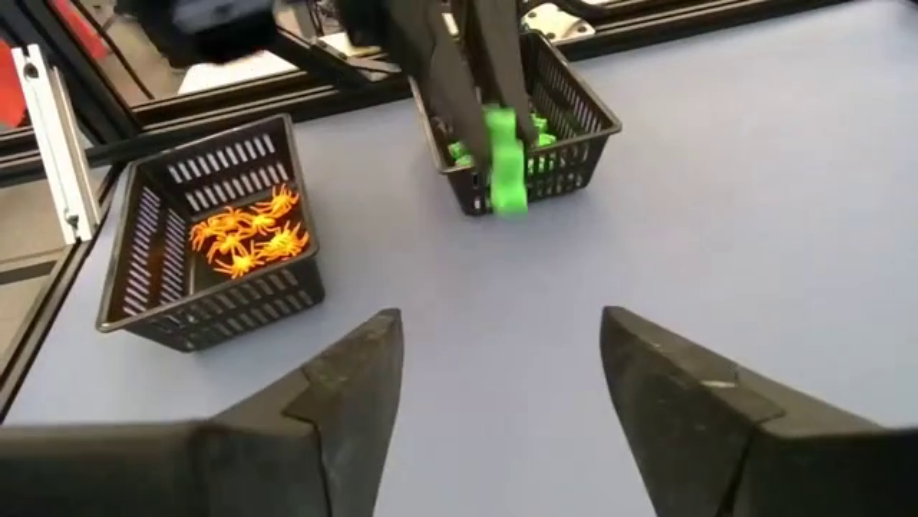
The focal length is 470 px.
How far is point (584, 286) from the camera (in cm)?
26.5
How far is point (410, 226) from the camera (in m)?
0.32
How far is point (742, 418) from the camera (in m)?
0.06
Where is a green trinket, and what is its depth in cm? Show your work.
Position in the image: (505, 170)
Edges: (502, 108), (510, 213)
Apparent span = √((510 − 502)² + (213 − 108)²) = 105 px
Real span ≈ 3.6 cm
Depth = focal length × real span / apparent span = 470 × 3.6 / 105 = 16.1 cm
